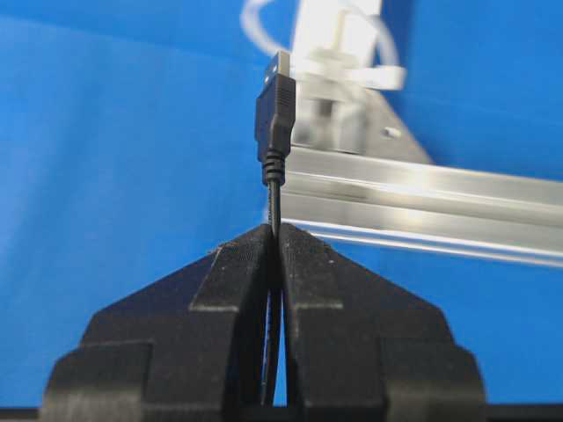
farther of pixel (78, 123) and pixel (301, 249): pixel (78, 123)
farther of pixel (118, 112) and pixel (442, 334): pixel (118, 112)
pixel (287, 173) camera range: 21.7 centimetres
